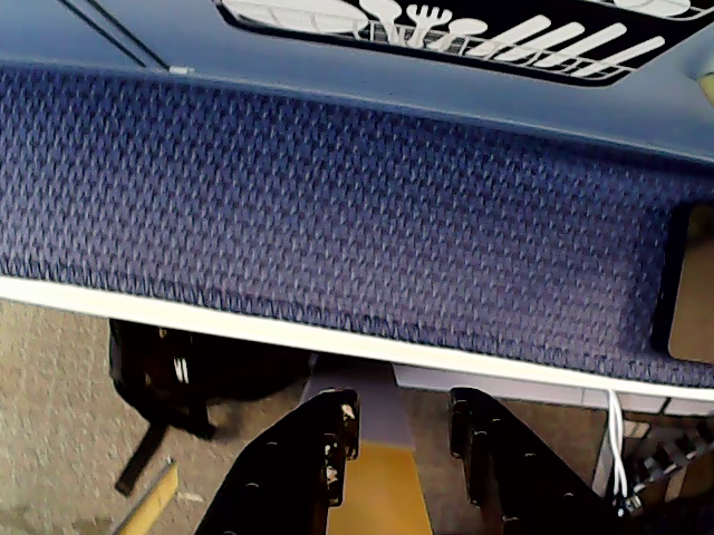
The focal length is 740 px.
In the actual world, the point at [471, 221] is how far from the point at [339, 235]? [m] 0.06
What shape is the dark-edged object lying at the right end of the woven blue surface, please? Rectangular with rounded corners
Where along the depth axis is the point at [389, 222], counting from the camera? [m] 0.32
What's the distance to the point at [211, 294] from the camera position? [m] 0.33
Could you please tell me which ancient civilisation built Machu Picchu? The Inca
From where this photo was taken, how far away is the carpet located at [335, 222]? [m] 0.32
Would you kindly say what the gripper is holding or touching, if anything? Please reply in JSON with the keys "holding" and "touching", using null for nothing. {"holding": null, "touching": null}
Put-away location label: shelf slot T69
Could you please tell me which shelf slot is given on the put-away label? The label gives shelf slot T69.
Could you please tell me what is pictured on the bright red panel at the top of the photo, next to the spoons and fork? The panel is black, not red; it also shows knife-like shapes.
